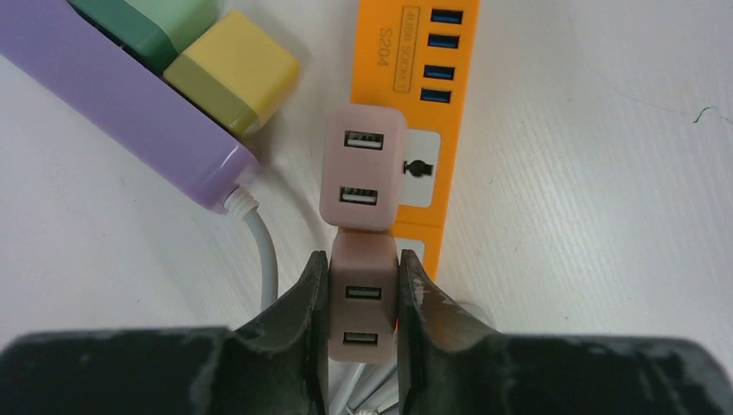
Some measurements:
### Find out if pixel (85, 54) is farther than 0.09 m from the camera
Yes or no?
Yes

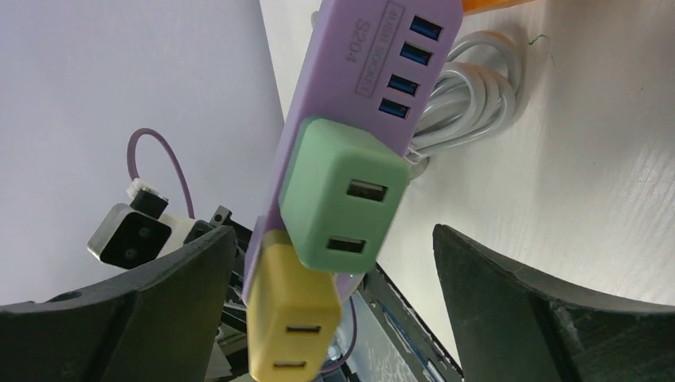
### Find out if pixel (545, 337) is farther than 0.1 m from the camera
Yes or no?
No

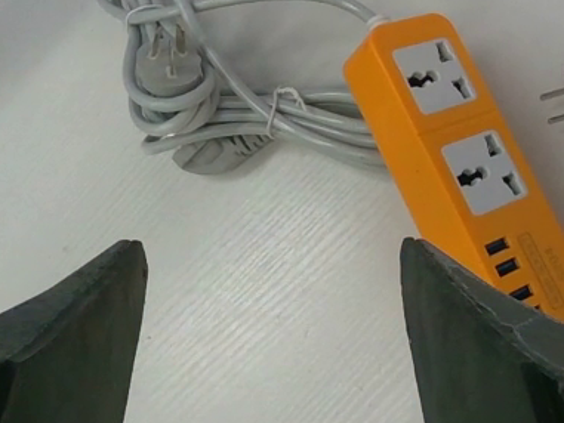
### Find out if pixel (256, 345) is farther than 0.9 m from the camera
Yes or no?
No

